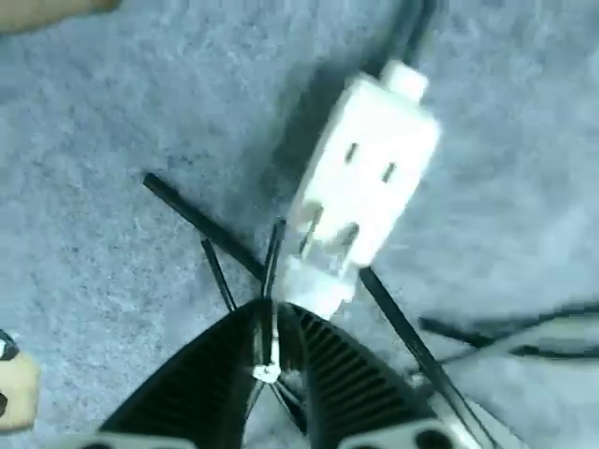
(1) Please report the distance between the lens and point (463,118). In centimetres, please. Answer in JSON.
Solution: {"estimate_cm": 12.3}
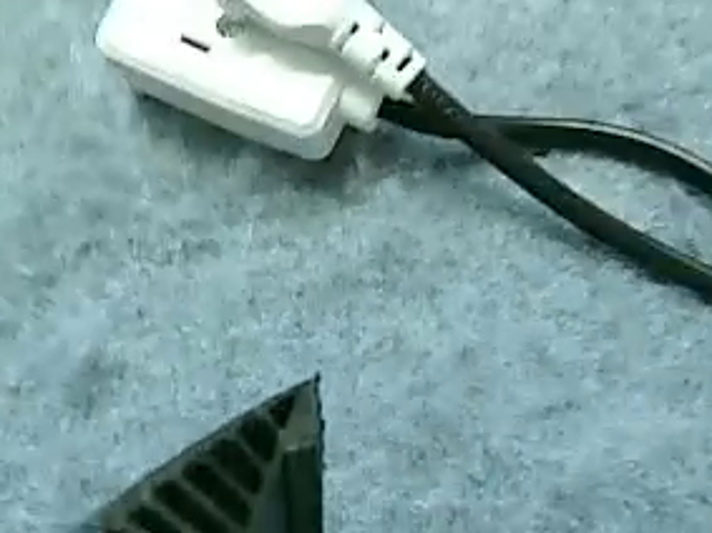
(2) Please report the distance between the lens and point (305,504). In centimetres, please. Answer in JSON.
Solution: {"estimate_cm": 12.3}
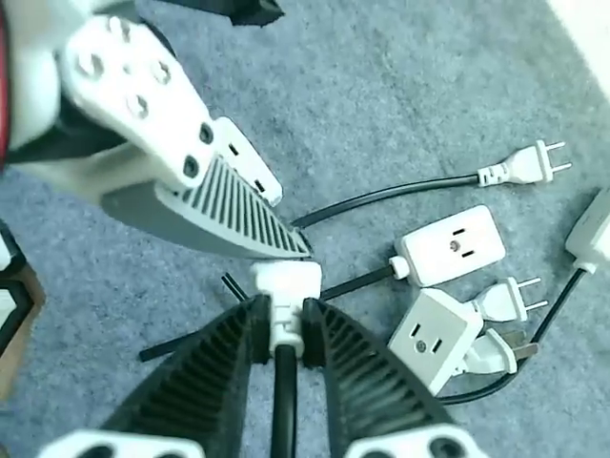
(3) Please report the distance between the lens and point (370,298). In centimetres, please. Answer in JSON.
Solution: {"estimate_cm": 23.1}
